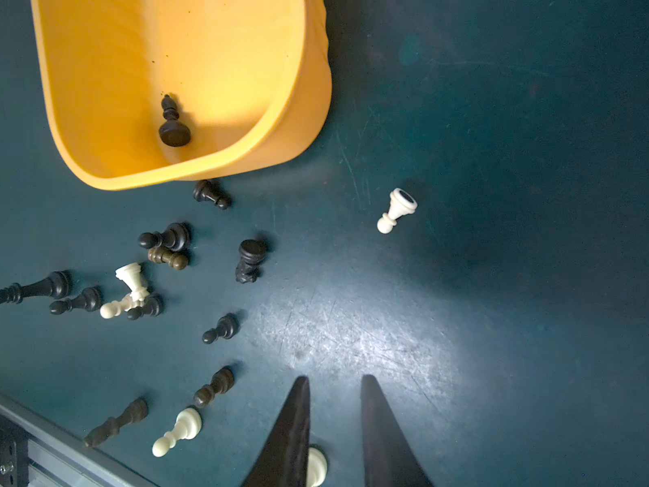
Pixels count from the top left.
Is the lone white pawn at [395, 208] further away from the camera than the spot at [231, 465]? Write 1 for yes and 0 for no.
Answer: 0
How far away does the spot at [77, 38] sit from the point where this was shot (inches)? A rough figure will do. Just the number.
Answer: 7
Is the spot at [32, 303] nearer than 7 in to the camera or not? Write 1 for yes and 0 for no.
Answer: 0
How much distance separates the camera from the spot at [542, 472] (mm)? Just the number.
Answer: 147
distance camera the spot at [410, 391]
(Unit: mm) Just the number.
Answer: 167
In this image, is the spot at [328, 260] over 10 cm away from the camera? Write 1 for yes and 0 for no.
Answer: 1
